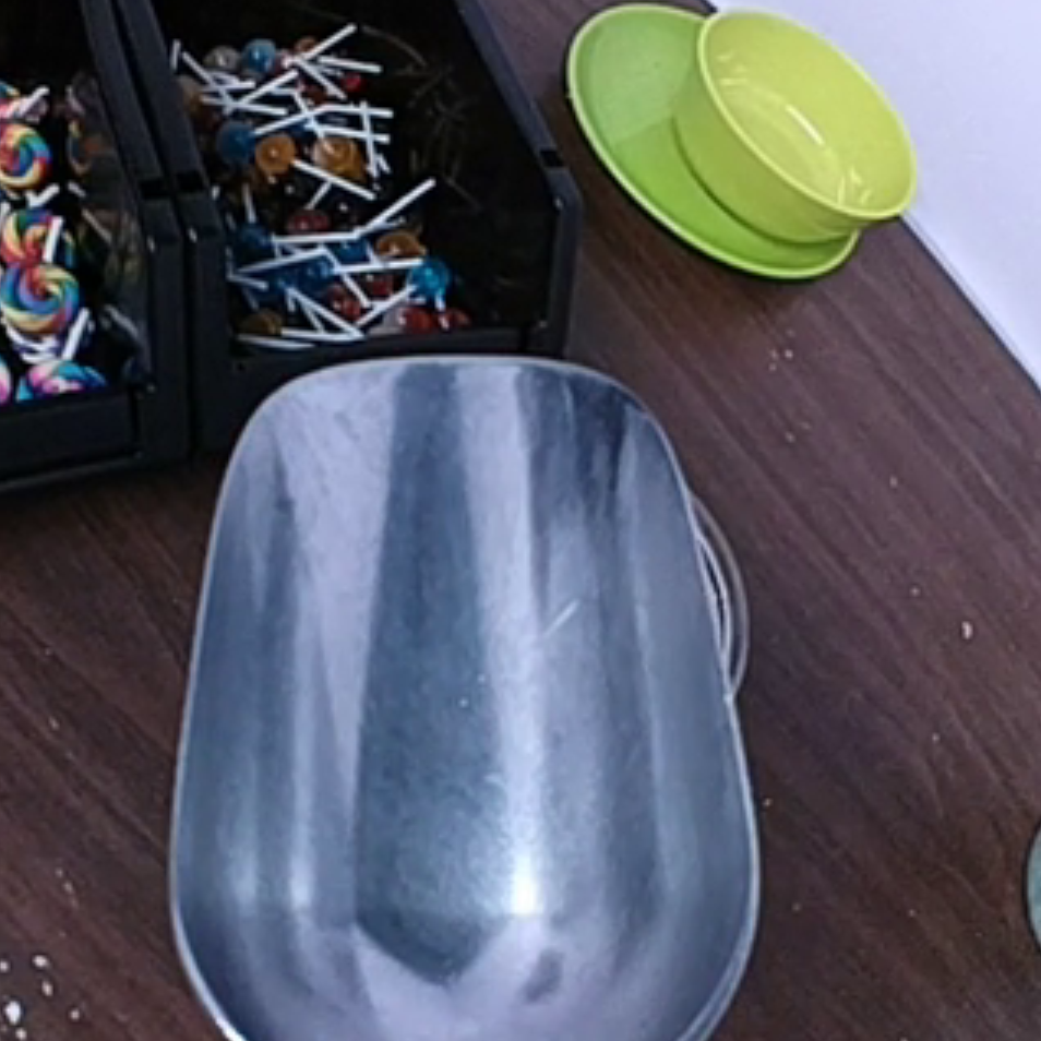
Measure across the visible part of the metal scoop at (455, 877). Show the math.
Physical size ≈ 5.9 cm
Endpoints: (171, 877), (757, 877)
Size in the image = 757 − 171 = 586 px
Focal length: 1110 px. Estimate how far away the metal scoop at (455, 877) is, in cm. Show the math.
Depth = focal length × physical size ÷ size in the image = 1110 × 5.9 ÷ 586 = 11.2 cm
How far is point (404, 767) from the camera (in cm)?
12.2
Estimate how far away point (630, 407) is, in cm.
14.0
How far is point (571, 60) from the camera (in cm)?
42.5
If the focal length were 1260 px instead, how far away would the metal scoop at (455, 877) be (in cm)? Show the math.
Depth = focal length × physical size ÷ size in the image = 1260 × 5.9 ÷ 586 = 12.7 cm
